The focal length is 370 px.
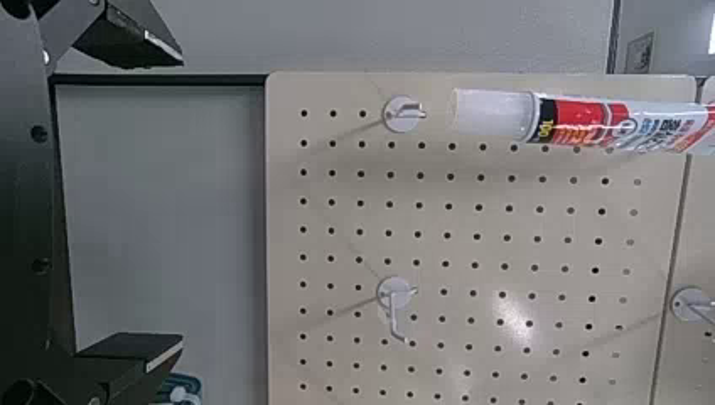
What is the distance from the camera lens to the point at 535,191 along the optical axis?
0.347 meters

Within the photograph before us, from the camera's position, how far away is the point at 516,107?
24.3cm

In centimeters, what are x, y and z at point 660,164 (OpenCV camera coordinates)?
(27.7, -3.9, 33.4)

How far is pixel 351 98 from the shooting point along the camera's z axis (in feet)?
1.151

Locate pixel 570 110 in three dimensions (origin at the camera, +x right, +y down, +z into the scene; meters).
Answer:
(0.139, -0.064, 0.240)

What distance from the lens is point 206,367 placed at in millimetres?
436

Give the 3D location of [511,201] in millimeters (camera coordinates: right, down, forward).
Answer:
(145, -5, 350)

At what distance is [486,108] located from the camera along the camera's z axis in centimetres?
24.6

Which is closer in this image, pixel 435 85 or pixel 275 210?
pixel 435 85

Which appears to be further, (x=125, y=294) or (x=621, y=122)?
(x=125, y=294)

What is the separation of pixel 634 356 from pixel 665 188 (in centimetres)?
16.8

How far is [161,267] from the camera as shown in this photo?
42.4cm

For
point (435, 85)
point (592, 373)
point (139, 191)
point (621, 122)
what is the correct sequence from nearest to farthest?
point (621, 122) → point (435, 85) → point (592, 373) → point (139, 191)

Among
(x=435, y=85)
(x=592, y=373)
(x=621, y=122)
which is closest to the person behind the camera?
(x=621, y=122)

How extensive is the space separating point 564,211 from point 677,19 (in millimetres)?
206

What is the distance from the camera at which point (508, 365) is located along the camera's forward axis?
1.218ft

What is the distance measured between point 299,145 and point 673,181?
13.87 inches

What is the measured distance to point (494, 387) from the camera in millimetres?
376

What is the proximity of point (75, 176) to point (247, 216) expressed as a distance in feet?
0.691

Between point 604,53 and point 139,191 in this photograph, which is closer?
point 604,53

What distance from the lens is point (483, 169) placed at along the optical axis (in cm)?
34.8

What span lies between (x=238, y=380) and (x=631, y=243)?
44.8cm

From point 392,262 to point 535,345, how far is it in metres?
0.167
